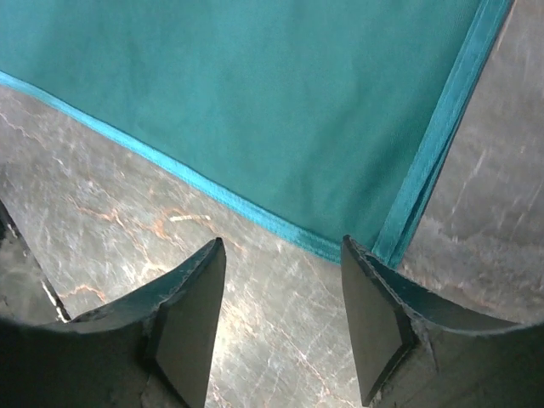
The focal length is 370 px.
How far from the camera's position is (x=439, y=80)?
0.141 metres

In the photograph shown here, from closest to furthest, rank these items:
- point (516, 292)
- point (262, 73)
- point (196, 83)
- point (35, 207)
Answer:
point (516, 292) → point (262, 73) → point (196, 83) → point (35, 207)

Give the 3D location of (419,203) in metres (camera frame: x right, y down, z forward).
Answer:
(0.061, 0.000, 0.148)

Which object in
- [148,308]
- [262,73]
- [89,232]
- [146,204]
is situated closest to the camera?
[148,308]

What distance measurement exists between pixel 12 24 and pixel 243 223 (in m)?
0.289

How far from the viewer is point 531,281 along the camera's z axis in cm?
12.9

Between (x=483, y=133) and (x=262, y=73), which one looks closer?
(x=483, y=133)

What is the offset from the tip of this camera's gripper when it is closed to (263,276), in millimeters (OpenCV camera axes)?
(-8, 21, 45)

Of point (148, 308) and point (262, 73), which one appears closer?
point (148, 308)

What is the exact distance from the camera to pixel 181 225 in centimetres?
22.6

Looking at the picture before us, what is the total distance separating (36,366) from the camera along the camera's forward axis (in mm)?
44

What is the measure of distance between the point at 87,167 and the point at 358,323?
23.8 centimetres

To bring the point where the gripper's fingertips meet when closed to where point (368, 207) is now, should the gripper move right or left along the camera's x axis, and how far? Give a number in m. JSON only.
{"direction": "right", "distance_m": 0.038}

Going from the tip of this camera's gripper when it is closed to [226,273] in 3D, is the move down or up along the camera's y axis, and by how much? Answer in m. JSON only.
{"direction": "down", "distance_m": 0.022}

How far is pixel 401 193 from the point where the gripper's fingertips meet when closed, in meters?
0.055

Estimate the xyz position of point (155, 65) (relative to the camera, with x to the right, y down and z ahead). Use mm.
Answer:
(-71, -85, 227)

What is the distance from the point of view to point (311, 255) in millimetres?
178

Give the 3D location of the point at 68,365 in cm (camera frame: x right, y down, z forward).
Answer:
(-2.7, 2.2, 5.0)

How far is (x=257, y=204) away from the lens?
193mm

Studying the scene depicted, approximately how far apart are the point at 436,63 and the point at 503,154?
0.142 feet

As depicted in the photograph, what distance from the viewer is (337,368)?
0.572ft

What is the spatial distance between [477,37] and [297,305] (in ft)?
0.457

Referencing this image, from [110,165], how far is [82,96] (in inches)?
2.31

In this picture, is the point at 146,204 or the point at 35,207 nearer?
the point at 146,204

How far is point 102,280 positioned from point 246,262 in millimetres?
138

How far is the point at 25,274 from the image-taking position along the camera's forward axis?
33.8 cm

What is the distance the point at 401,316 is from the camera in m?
0.074
